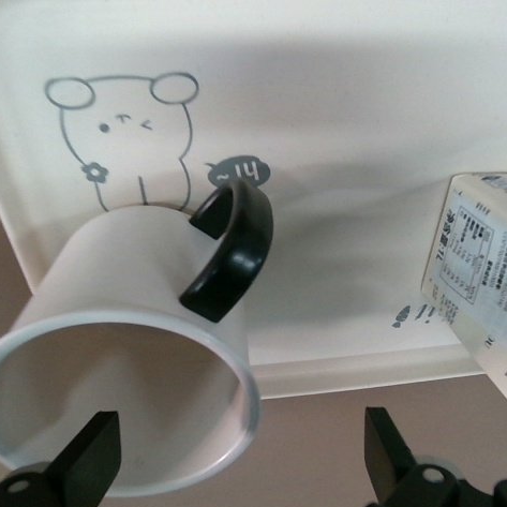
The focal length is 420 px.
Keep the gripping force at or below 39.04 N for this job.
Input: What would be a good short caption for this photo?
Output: Mug and carton with a cartoon tray
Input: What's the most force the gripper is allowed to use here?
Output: 39.04 N
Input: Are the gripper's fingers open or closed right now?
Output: Open
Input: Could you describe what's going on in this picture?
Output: A white mug with a black handle sits by a pale tray decorated with a simple cartoon animal. A small light-coloured carton with printed labels is at the right, and a brownish surface shows beneath the tray. Two black gripper fingers poke in from the bottom edge.
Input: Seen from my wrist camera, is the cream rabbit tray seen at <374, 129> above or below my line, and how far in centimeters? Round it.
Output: 12 cm up
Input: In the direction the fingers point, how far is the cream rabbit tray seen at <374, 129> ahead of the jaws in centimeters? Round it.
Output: 3 cm
